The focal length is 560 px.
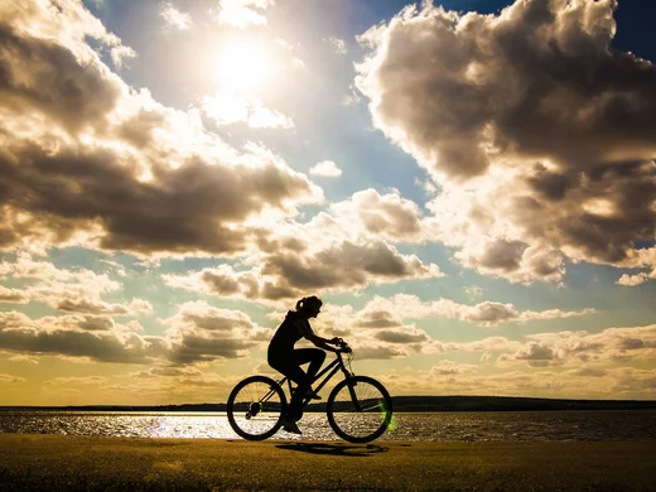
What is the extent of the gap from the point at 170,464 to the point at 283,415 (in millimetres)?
4233

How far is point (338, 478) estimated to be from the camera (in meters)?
6.23

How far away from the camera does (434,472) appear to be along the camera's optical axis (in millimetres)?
6683

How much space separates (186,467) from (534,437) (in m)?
47.7

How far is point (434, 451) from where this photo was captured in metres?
8.98

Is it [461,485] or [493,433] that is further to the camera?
[493,433]

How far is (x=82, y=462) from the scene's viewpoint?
7.06 meters

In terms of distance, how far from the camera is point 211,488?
5625 millimetres

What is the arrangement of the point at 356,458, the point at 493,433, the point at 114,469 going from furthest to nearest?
the point at 493,433
the point at 356,458
the point at 114,469

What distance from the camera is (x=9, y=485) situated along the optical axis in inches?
216

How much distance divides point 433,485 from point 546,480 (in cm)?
147

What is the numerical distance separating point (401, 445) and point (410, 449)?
33.3 inches

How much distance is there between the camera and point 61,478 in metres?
5.92

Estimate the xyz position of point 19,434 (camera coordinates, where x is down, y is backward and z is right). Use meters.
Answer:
(3.69, -10.75, -5.98)

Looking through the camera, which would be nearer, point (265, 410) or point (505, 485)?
point (505, 485)

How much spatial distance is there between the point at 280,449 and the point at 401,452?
1941 millimetres

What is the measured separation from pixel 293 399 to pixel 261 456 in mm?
3008

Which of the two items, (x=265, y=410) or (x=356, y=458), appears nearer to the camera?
(x=356, y=458)

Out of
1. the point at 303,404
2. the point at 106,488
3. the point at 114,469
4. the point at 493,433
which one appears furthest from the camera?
the point at 493,433

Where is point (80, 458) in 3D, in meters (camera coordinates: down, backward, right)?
(2.86, -7.41, -3.31)

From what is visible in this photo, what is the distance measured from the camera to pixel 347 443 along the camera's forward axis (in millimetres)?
10964

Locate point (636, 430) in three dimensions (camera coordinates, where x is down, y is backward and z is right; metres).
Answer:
(20.59, -61.18, 34.04)

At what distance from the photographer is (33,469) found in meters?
6.41
